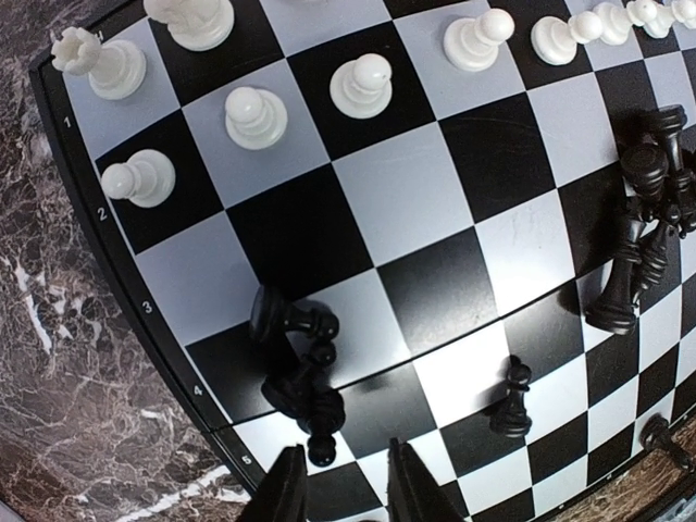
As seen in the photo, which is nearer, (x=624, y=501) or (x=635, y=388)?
(x=635, y=388)

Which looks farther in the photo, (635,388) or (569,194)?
(635,388)

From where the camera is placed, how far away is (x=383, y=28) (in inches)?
3.47

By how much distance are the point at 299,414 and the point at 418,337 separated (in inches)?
1.66

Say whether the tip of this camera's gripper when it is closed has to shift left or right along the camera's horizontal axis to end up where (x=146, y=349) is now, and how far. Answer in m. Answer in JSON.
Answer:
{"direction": "left", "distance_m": 0.064}

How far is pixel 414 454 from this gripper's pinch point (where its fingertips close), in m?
0.020

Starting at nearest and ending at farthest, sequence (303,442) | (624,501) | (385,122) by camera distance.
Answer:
(385,122)
(303,442)
(624,501)

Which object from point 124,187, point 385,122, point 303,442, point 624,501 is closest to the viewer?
point 124,187

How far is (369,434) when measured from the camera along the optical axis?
4.67 inches

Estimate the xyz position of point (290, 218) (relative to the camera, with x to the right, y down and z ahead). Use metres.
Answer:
(-0.013, -0.012, 0.100)

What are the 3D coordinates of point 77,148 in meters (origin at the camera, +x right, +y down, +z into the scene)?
(-0.079, -0.034, 0.090)

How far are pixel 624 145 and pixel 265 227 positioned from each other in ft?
0.407

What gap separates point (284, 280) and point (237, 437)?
61 mm

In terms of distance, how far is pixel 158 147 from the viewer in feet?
0.303

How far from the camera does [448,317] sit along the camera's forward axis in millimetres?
110

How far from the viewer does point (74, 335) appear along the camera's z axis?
0.397ft

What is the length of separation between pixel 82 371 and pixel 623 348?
8.80 inches

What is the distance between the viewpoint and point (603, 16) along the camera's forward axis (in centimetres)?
8.3

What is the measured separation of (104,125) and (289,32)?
0.059 meters

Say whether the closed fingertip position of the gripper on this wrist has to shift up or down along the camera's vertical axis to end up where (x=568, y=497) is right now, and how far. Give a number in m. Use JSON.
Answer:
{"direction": "down", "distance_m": 0.068}

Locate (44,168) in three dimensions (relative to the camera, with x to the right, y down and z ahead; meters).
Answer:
(-0.109, -0.035, 0.105)

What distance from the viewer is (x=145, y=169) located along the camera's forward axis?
8.6 cm

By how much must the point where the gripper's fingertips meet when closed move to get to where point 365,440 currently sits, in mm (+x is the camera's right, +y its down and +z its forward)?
(7, 8, 27)

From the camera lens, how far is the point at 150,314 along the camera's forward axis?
104 millimetres

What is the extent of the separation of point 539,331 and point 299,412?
0.273 feet

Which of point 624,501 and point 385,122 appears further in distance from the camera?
point 624,501

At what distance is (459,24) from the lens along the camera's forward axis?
3.31 inches
